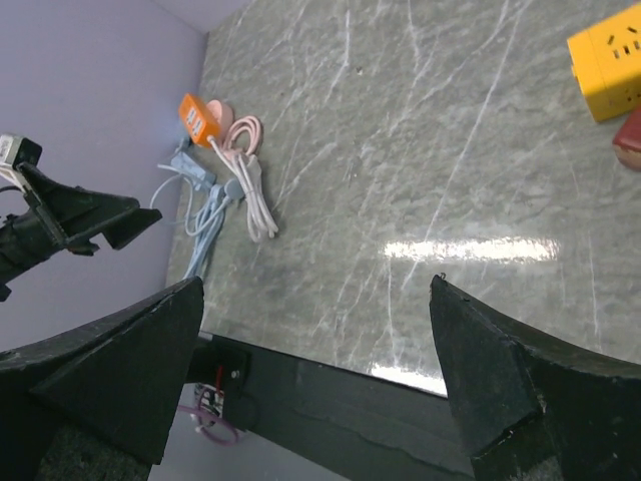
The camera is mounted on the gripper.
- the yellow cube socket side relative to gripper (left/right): right
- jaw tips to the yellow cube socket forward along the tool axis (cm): 23.1
